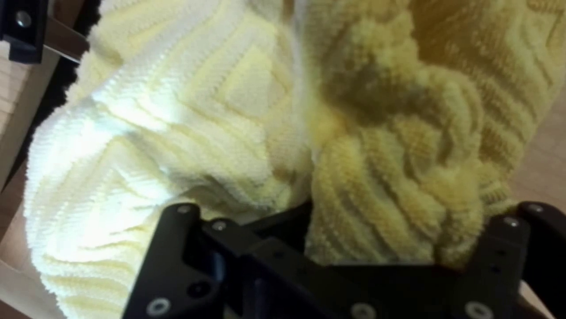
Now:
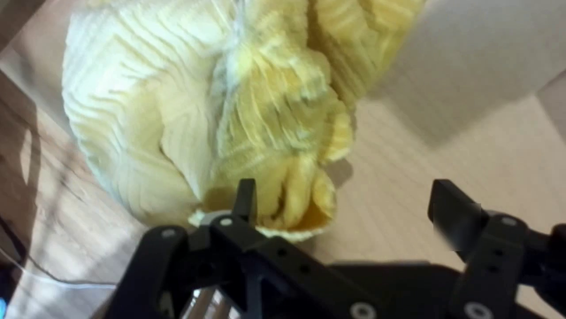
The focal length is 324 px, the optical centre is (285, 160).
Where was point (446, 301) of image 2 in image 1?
on the gripper
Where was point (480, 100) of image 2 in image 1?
out of view
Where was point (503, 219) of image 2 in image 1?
on the gripper
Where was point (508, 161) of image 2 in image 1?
out of view
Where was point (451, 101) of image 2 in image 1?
out of view
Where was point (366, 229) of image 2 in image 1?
out of view
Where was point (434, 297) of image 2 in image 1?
on the gripper
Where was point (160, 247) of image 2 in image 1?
on the gripper
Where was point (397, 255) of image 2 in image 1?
out of view
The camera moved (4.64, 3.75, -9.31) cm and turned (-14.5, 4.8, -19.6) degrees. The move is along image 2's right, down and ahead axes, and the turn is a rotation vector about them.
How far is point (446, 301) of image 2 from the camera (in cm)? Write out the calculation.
Same point in image 1: it moves with the camera, so can't triangulate
Depth by eye: about 8.2 cm
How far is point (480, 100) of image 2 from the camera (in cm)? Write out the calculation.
Same point in image 1: out of view, so can't triangulate
Depth by eye: about 24.2 cm
